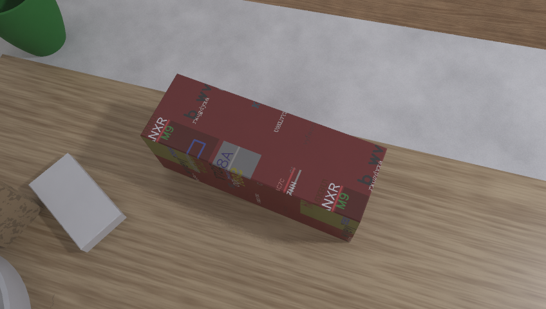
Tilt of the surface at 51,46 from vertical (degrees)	17
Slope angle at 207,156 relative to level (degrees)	1
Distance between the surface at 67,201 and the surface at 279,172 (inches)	6.8
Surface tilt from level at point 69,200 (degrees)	0
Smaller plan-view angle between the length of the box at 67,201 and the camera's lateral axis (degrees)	45
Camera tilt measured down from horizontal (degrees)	67
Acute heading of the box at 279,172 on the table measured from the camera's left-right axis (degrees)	23
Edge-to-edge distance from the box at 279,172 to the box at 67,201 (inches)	1.9
